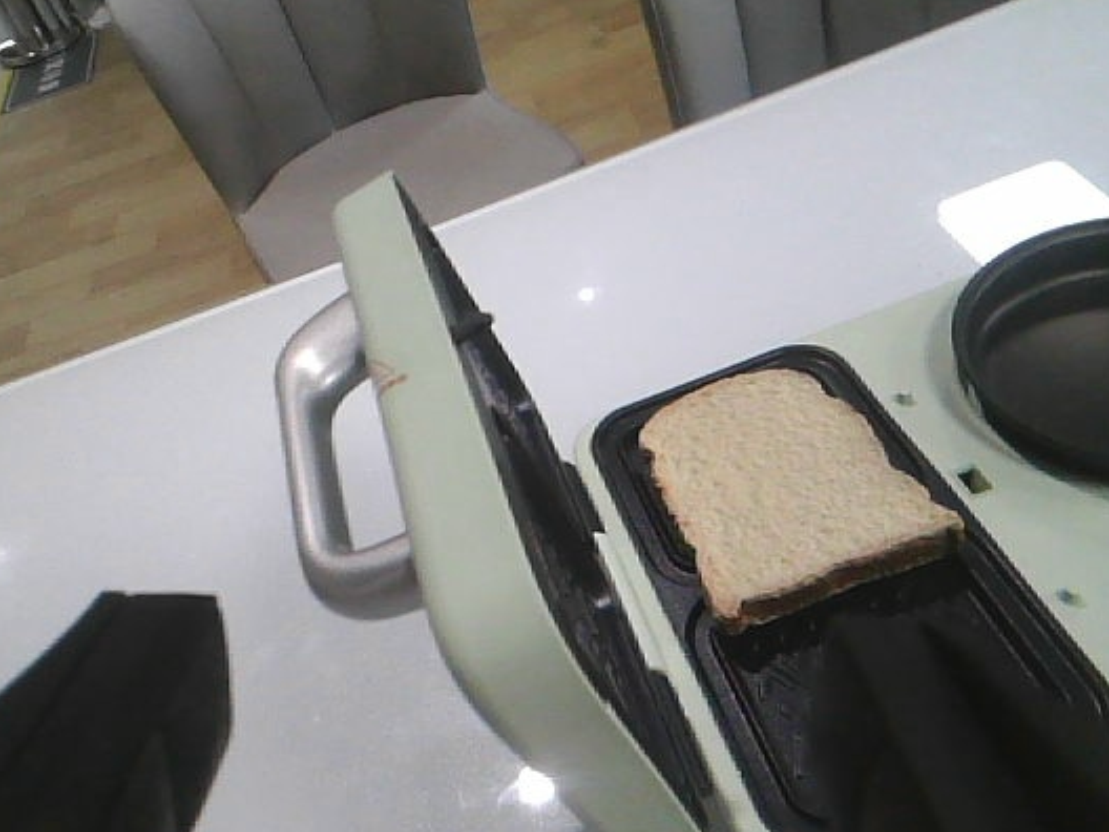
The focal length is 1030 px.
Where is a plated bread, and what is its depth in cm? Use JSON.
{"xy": [782, 490], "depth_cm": 45.9}
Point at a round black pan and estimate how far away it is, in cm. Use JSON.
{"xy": [1072, 322], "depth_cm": 50.6}
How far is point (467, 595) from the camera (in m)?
0.254
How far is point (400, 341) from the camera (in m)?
0.327
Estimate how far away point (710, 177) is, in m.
0.765
